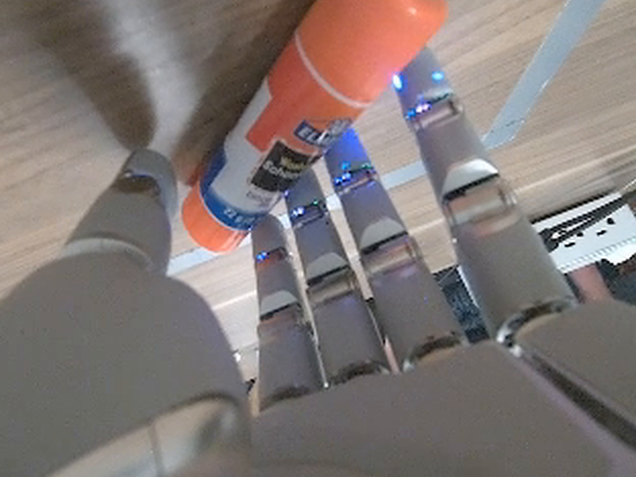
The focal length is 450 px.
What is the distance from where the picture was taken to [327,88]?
117 mm

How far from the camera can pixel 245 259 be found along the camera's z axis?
26.0cm

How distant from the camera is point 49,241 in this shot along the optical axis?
0.163m

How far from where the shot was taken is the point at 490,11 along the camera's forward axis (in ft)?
0.517

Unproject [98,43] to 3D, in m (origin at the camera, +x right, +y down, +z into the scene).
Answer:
(-0.053, -0.043, 0.104)

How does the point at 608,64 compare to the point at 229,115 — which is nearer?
the point at 229,115

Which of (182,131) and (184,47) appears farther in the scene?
(182,131)

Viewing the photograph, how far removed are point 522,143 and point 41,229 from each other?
245 mm

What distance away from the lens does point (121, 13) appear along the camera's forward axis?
3.96 inches

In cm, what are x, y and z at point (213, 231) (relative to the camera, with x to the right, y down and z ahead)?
(-3.8, -0.2, 15.7)

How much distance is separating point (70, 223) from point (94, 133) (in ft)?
0.154

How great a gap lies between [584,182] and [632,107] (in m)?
0.120

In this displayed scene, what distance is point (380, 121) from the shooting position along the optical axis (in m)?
0.189

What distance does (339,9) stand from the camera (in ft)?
0.357

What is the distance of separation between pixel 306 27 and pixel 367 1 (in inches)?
0.69

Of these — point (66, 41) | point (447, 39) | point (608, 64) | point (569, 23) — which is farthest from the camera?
point (608, 64)

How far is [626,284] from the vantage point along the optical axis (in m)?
1.963

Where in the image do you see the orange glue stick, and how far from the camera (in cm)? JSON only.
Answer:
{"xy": [310, 86], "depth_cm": 11.8}
